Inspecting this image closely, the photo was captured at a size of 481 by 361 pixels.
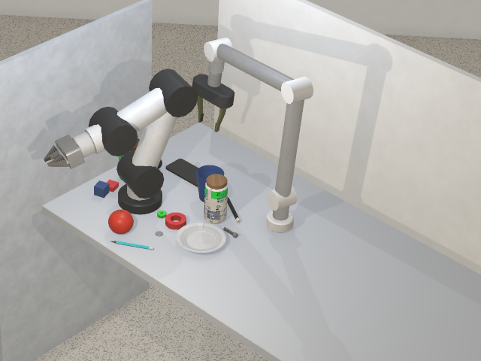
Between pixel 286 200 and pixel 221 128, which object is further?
pixel 221 128

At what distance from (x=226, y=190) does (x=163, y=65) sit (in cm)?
261.2

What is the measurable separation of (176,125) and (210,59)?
1989 mm

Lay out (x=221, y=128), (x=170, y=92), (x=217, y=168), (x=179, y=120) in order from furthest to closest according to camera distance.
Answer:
(x=179, y=120)
(x=221, y=128)
(x=217, y=168)
(x=170, y=92)

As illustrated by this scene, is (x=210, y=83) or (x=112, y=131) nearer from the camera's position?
(x=112, y=131)

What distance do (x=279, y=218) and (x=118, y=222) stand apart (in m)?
0.473

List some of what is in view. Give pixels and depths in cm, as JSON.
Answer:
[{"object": "plate", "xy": [201, 237], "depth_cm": 380.5}, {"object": "block", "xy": [101, 189], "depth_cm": 393.1}]

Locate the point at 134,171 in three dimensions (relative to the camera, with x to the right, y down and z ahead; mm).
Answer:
(-309, -25, 3824)

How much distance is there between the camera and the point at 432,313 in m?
3.580

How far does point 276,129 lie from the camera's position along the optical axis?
420.5 centimetres

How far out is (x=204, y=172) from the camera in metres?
3.962

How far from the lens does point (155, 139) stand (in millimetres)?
3798

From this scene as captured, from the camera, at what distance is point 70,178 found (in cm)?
432.7

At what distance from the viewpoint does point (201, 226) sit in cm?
383.5

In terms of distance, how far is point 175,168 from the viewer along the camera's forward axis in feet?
13.384

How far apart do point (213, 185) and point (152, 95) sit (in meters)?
0.313

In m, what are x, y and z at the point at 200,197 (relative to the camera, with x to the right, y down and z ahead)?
(-0.122, 0.051, 3.956)

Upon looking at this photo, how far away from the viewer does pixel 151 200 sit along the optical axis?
12.763 ft
